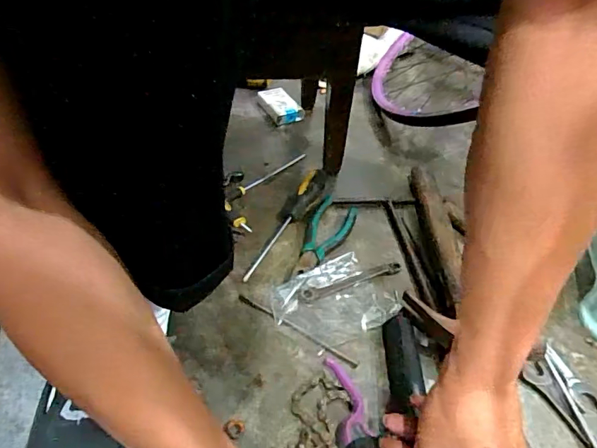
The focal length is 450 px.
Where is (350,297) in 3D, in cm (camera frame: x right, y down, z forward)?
(6.0, 8.9, 56.7)

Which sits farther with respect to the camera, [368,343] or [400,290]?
[400,290]

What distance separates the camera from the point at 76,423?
36.7 cm

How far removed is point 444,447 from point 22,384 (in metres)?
0.39

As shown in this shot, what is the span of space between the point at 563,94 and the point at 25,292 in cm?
31.9

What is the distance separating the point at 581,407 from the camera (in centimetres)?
52.1

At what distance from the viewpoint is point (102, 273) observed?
10.58 inches

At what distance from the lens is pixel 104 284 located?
0.27 meters

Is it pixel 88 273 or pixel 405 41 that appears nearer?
pixel 88 273

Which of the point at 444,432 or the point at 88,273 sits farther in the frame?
the point at 444,432

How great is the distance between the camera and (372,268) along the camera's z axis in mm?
609

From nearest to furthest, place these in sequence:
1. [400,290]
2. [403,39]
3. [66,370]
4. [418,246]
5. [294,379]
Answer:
[66,370], [294,379], [400,290], [418,246], [403,39]

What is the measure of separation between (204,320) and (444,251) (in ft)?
1.04

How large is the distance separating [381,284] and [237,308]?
0.19m

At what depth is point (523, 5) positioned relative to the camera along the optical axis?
0.26 meters

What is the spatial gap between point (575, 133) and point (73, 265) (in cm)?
29.3

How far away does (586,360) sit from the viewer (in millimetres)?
571

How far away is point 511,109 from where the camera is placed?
282 mm

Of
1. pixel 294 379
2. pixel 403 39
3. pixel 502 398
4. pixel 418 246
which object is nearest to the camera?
pixel 502 398

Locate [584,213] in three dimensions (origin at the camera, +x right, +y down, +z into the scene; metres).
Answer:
(0.160, -0.007, 0.279)

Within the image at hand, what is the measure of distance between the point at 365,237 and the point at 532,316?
0.35m

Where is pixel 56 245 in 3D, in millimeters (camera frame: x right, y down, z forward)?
(-142, 13, 248)

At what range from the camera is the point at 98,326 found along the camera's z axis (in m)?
0.26
